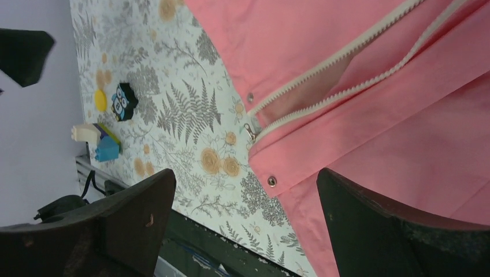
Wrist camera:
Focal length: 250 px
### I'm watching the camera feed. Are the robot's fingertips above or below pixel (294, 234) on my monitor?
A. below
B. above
B. above

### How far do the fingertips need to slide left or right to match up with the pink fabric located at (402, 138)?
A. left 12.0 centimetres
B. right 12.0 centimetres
B. right 12.0 centimetres

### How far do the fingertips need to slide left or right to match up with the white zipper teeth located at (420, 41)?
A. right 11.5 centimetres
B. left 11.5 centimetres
A. right 11.5 centimetres

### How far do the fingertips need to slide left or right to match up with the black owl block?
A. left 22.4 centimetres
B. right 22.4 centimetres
A. left 22.4 centimetres

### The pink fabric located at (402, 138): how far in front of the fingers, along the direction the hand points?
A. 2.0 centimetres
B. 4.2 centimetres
B. 4.2 centimetres

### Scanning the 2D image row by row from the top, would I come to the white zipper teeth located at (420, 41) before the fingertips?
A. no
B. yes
B. yes

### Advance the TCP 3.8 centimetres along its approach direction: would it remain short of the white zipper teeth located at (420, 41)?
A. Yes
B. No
A. Yes

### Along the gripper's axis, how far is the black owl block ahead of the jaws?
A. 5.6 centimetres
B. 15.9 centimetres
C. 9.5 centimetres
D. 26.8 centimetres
D. 26.8 centimetres

